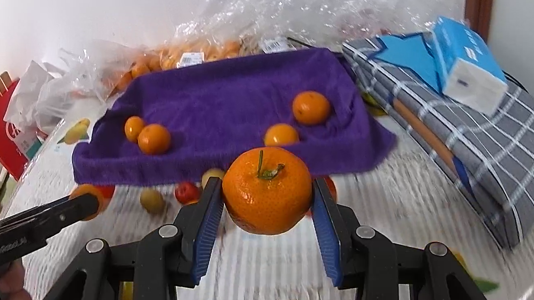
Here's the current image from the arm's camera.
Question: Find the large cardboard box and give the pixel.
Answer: I'd need a view that shows the large cardboard box, and this one doesn't.

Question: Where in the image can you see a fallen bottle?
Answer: No fallen bottle in view, so I can't say.

Question: What's the distance from my viewpoint to the towel near (229, 96)?
Answer: 357 mm

